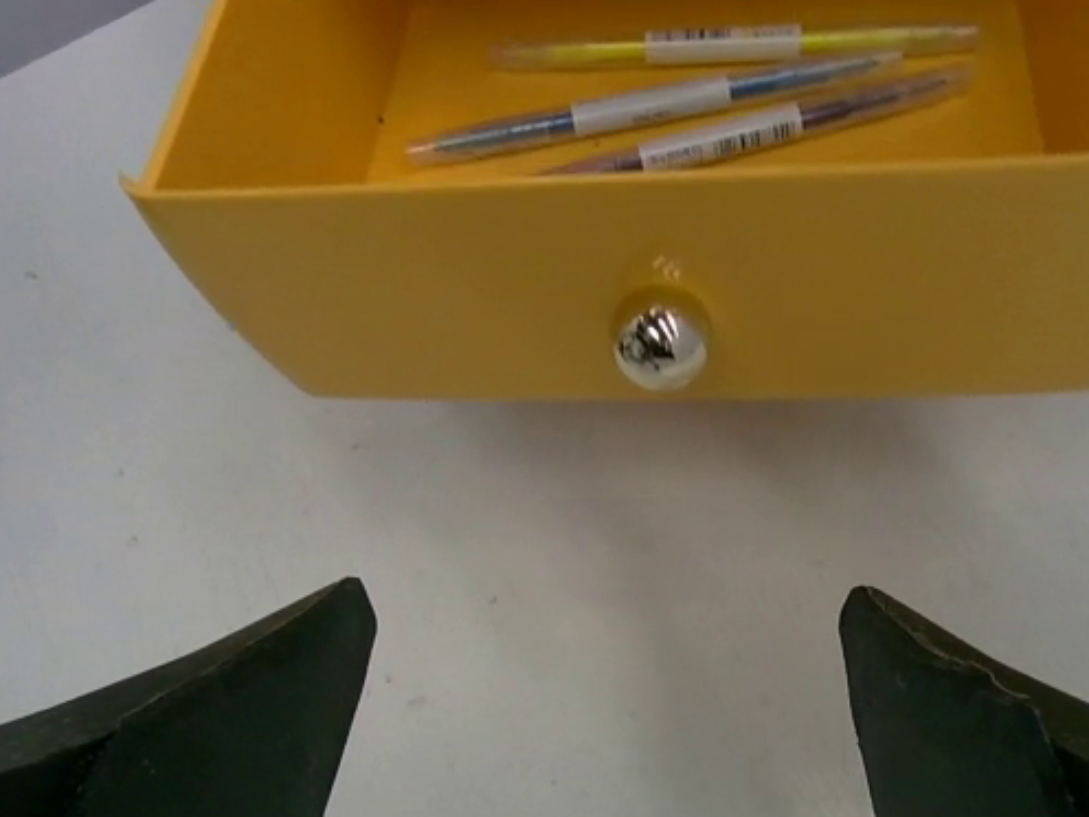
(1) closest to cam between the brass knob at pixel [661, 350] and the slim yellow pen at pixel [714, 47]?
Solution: brass knob
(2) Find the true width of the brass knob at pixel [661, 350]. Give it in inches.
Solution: 0.8
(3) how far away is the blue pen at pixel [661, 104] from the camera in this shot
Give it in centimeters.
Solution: 25.8
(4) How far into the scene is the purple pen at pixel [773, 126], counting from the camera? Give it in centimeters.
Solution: 25.4
